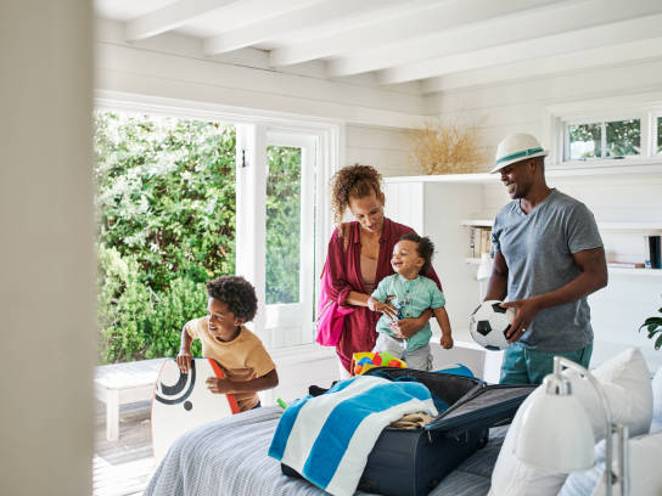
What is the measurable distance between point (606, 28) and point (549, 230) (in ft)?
5.65

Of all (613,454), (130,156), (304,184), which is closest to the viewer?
(613,454)

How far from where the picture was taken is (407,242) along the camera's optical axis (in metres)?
3.10

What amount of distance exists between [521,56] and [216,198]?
404 cm

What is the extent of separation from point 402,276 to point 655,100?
213 centimetres

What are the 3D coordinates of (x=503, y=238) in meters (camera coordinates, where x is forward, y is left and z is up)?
(2.76, -0.74, 0.04)

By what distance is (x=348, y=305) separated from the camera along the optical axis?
325 cm

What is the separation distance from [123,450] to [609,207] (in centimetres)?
357

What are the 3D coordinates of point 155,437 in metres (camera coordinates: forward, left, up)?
(3.05, 0.83, -0.89)

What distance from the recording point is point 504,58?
13.4 ft

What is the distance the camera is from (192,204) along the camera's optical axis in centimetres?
710

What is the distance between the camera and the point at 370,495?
174cm

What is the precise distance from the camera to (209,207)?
23.4ft

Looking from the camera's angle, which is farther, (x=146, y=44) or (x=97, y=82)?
(x=146, y=44)

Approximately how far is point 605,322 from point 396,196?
1664 mm

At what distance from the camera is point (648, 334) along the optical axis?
3.93 metres

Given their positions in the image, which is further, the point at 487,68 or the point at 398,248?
the point at 487,68

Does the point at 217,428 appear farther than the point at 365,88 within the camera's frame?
No

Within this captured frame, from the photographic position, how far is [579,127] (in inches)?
173

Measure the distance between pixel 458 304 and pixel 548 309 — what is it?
2229 millimetres

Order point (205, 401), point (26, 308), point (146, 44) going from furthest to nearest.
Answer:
1. point (146, 44)
2. point (205, 401)
3. point (26, 308)

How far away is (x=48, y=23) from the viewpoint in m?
0.42

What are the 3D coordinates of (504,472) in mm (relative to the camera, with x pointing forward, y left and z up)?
(1533, -412, -533)
